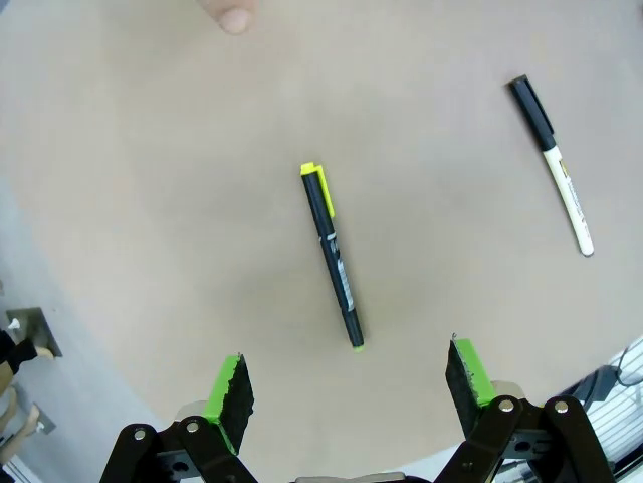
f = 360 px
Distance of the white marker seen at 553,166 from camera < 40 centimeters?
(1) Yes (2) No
(1) Yes

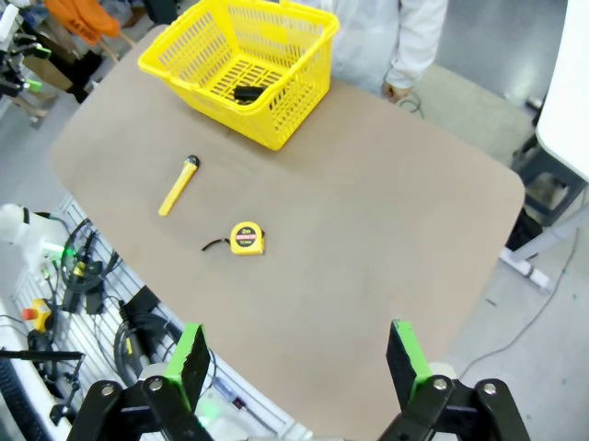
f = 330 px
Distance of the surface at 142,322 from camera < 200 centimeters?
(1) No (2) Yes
(2) Yes

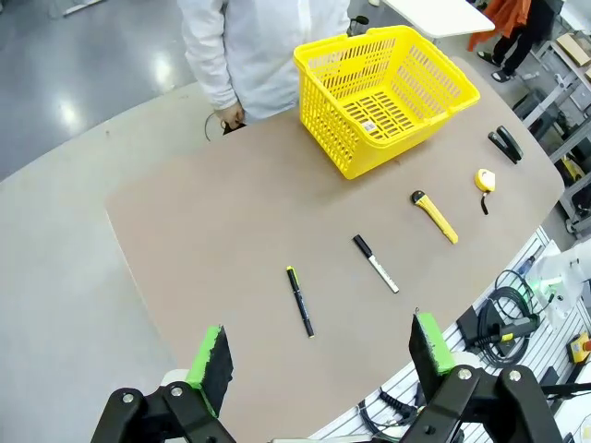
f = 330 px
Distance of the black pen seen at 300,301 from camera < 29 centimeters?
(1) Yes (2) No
(2) No

